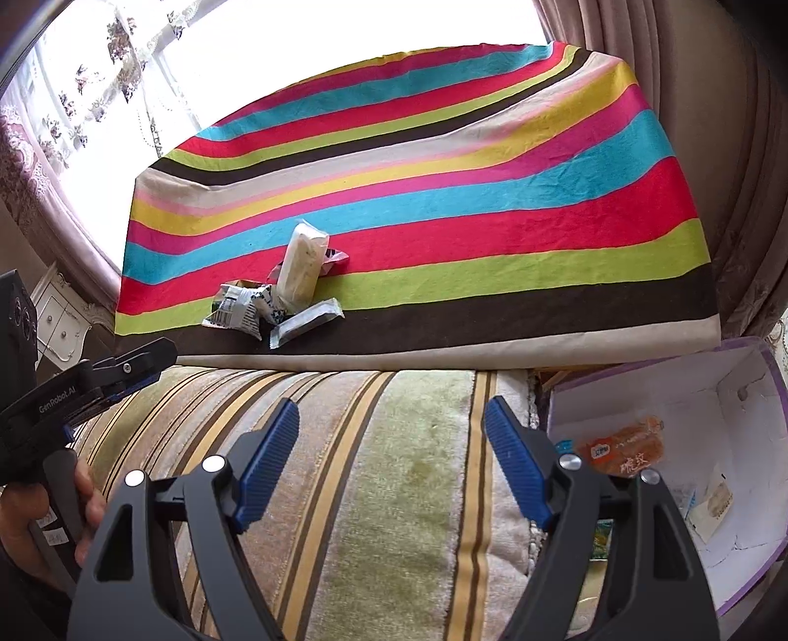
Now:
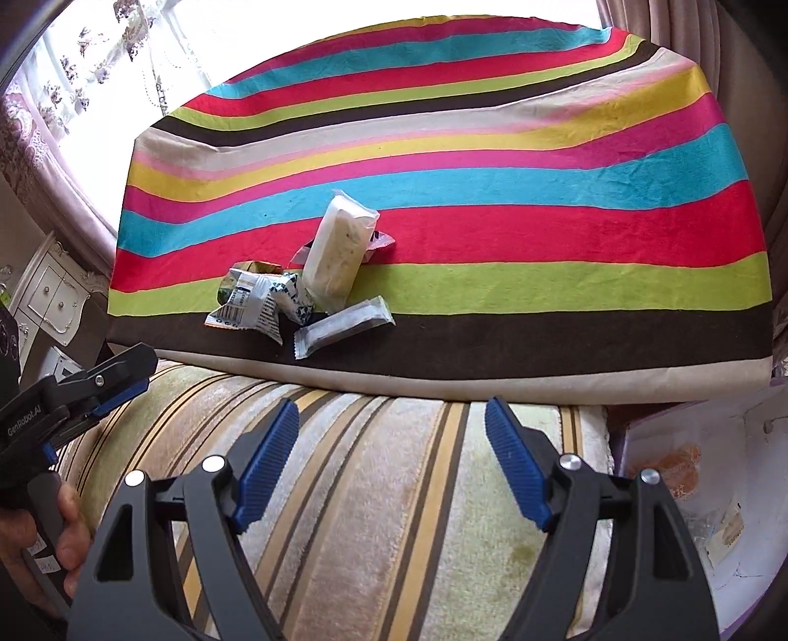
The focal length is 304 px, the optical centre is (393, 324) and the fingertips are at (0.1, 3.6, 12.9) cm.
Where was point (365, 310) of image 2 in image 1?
[321, 308]
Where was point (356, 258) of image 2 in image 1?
[314, 269]
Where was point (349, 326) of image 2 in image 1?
[309, 320]
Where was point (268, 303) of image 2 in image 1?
[250, 309]
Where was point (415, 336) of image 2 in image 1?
[359, 324]
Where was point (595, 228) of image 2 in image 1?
[518, 227]
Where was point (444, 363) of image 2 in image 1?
[380, 342]
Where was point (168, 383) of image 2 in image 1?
[172, 375]
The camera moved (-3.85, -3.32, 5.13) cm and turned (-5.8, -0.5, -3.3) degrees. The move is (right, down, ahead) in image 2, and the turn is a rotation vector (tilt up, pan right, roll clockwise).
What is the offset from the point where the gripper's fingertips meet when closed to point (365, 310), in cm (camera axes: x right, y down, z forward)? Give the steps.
Match in image 1: (321, 308)
Lens distortion: small
Corrected for the turn = (321, 308) rotated by (5.8, 0.5, 3.3) degrees = (325, 273)
Parallax in x = 325 − 365 = -40 px
Pixels from centre = 325 − 393 = -68 px
Depth = (focal length × move right − pixels from centre × move ahead) / parallax = (304 × (-3.85) − (-68) × 5.13) / (-40) = (-1170.4 − (-348.84)) / (-40) = -821.56 / (-40) = 20.5 cm
Right of the camera = (x − centre x) × depth / focal length = (365 − 393) × 20.5 / 304 = -1.9 cm
Down from the camera = (y − centre y) × depth / focal length = (310 − 324) × 20.5 / 304 = -0.9 cm
Offset = (right, down, depth) − fingertips = (-1.9, -0.9, 20.5) − (0.1, 3.6, 12.9) = (-2.0, -4.5, 7.6) cm
Is that point where the fingertips would close? no
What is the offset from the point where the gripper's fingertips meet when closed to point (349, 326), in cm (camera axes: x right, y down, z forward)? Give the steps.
Match in image 1: (309, 320)
Lens distortion: small
Corrected for the turn = (309, 320) rotated by (5.8, 0.5, 3.3) degrees = (313, 284)
Parallax in y = 284 − 326 = -42 px
Pixels from centre = 284 − 324 = -40 px
Depth = (focal length × move down − pixels from centre × move ahead) / parallax = (304 × (-3.32) − (-40) × 5.13) / (-42) = (-1009.28 − (-205.2)) / (-42) = -804.08 / (-42) = 19.1 cm
Right of the camera = (x − centre x) × depth / focal length = (349 − 393) × 19.1 / 304 = -2.8 cm
Down from the camera = (y − centre y) × depth / focal length = (326 − 324) × 19.1 / 304 = 0.1 cm
Offset = (right, down, depth) − fingertips = (-2.8, 0.1, 19.1) − (0.1, 3.6, 12.9) = (-2.9, -3.5, 6.2) cm
Is that point where the fingertips would close? no
